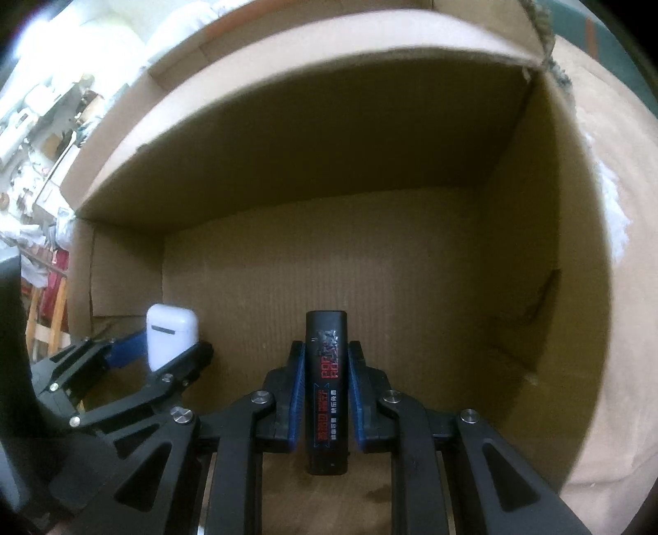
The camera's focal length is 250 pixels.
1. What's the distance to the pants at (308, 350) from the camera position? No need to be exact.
I can't spot any pants.
